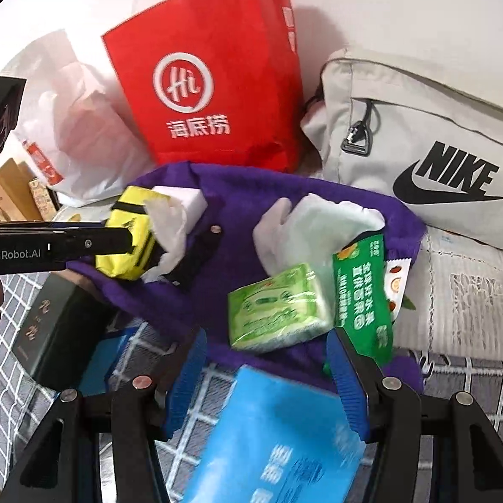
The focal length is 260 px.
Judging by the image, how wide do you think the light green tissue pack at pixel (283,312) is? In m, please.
Maybe 0.076 meters.

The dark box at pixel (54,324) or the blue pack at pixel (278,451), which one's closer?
The blue pack is nearer the lens.

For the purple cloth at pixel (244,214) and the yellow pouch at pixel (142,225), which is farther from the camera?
The purple cloth is the more distant one.

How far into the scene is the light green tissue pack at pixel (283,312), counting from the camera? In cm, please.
It's roughly 18.9 centimeters from the lens.

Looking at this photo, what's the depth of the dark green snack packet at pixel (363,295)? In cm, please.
Somewhere near 18.7 centimeters.

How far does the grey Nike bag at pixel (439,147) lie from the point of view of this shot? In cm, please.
Roughly 19.7 centimeters.

